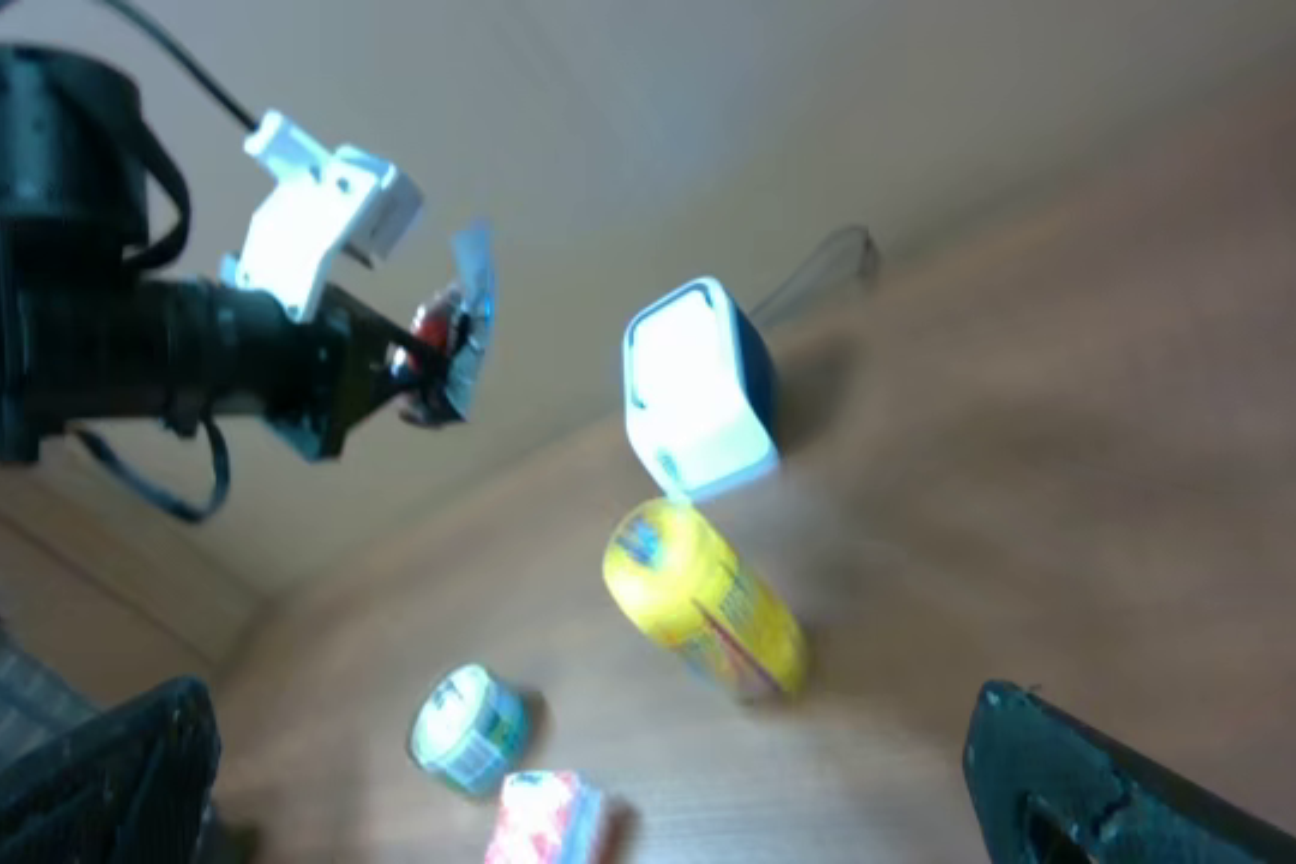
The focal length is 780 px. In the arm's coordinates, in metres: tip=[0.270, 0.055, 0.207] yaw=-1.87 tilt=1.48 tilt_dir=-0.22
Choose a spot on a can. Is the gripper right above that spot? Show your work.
Can: pixel (692, 598)
Where the gripper would land: below the picture
Offset right in the picture ≈ -0.068 m
Offset up in the picture ≈ 0.186 m
Picture right, in the arm's axes = (cos(yaw), sin(yaw)) = (cos(-1.87), sin(-1.87)) = (-0.295, -0.956)
Picture up, in the arm's axes = (-sin(yaw), cos(yaw)) = (0.956, -0.295)
Move = offset right · picture right + offset up · picture up = -0.068 · (-0.295, -0.956) + 0.186 · (0.956, -0.295) = (0.198, 0.010) m
New position = tip + move = (0.270, 0.055) + (0.198, 0.010) = (0.468, 0.065) m
Distance to move = √(0.198² + 0.010²) = 0.198 m
Lined up (within 0.02 m)? 0.198 ≥ 0.02, so no
